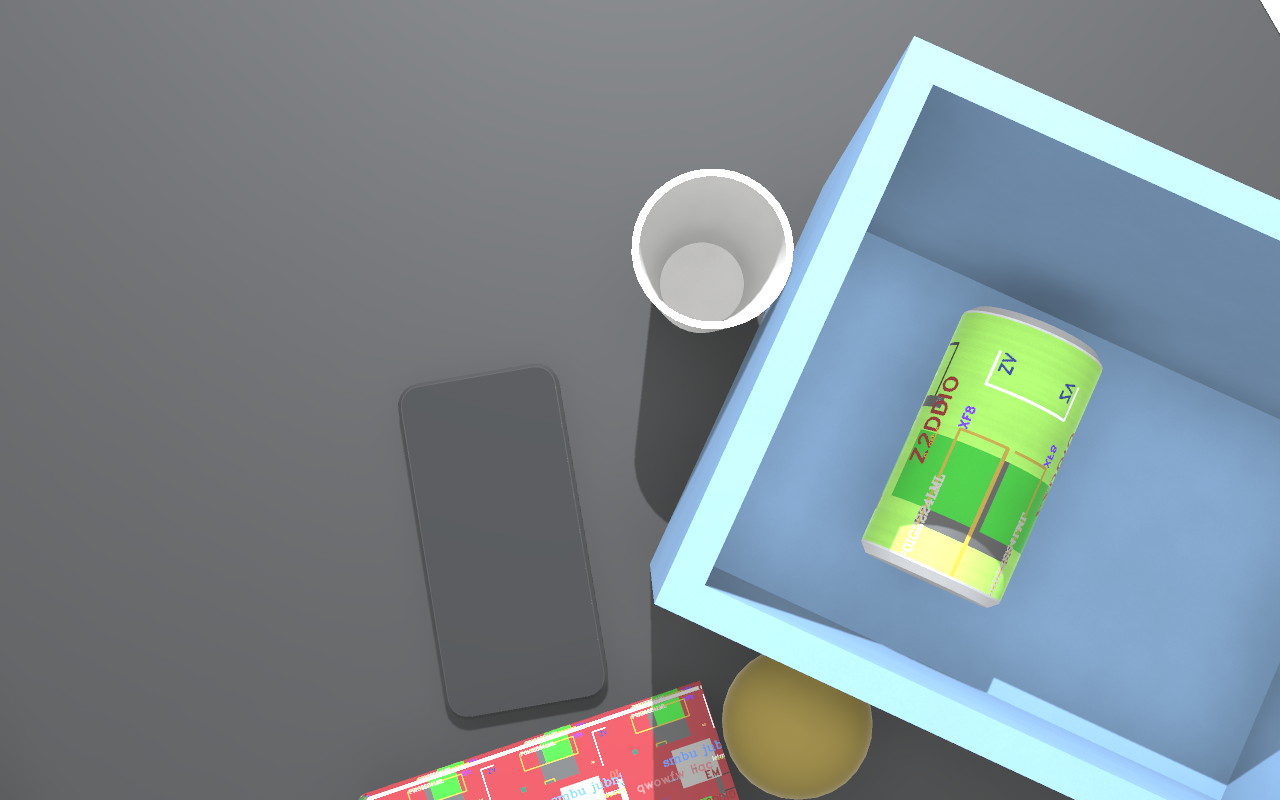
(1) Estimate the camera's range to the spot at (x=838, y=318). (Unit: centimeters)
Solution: 65.1cm.
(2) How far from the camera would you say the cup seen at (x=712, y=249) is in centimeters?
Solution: 65.2cm.
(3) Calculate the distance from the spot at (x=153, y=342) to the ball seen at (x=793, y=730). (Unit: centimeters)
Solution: 35.1cm.
